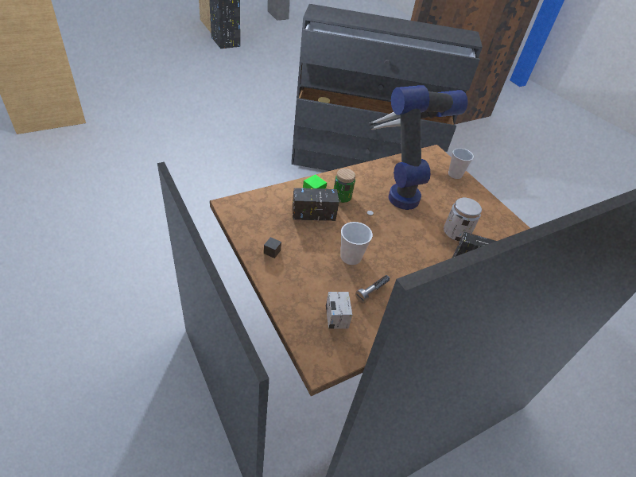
what's the real distance the bolt near column 370, row 289 to the cup near column 459, row 162
0.65m.
Could you estimate how far the surface at column 279, row 358 is from the camera?
1.83m.
Who is nearer to the camera, the jar near column 344, row 184 or the bolt near column 370, row 289?
The bolt.
What depth would a depth sensor at the camera report for the surface at column 462, row 175?
1.66m.
does the surface at column 433, row 159 sit closer to the lens than the surface at column 370, row 220 does
Nope.
In three-dimensional space, how far apart are the surface at column 279, row 358 and the jar near column 344, row 184?
0.78m.
Tell me how far it is between the surface at column 433, row 159 and the surface at column 459, row 83.
0.60m.
